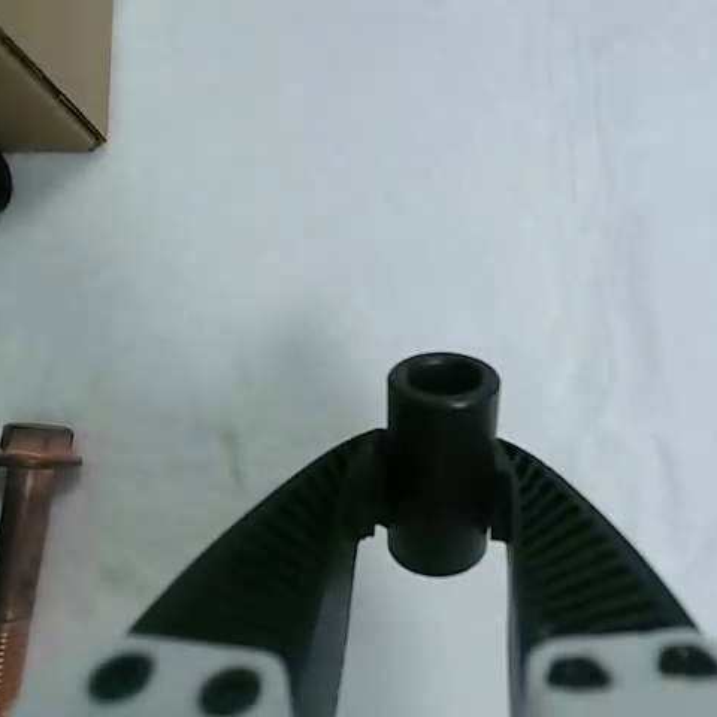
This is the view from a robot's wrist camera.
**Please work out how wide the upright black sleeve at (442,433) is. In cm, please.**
2.2 centimeters

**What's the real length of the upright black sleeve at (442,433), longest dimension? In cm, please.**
4.4 centimeters

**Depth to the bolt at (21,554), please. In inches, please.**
6.3 inches

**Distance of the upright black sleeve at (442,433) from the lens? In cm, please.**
11.7 centimeters

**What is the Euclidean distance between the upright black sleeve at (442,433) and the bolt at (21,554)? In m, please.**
0.116 meters

